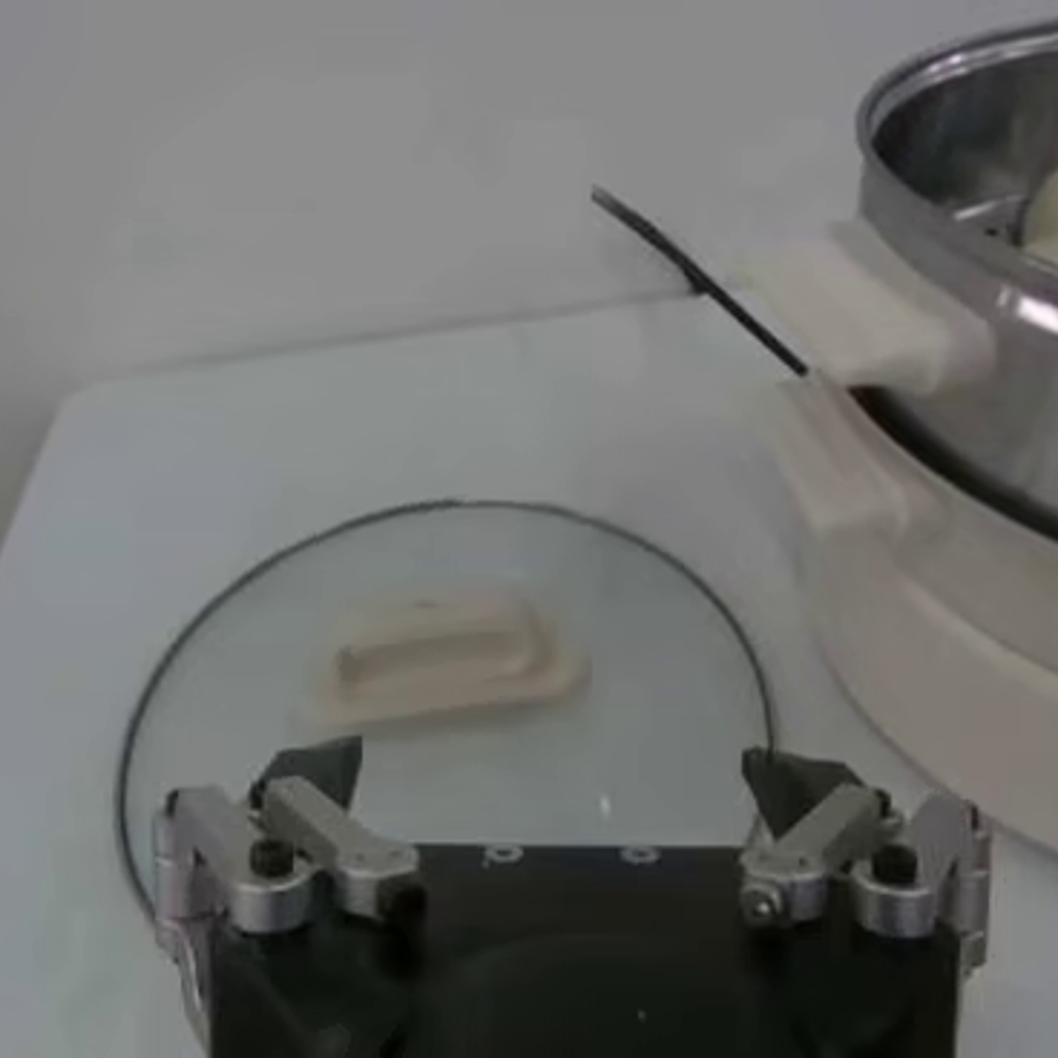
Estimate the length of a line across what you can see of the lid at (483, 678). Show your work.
Real size ≈ 28.0 cm
Edge pixels: (145, 698), (756, 662)
Size in the image = √((756 − 145)² + (698 − 662)²) = 612 px
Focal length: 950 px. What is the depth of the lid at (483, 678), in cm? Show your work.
Distance from the camera = focal length × real size ÷ size in the image = 950 × 28.0 ÷ 612 = 43.5 cm
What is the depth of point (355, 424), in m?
0.58
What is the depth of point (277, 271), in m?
0.61
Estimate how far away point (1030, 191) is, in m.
0.39
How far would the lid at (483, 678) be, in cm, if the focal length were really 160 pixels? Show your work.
Distance from the camera = focal length × real size ÷ size in the image = 160 × 28.0 ÷ 612 = 7.3 cm
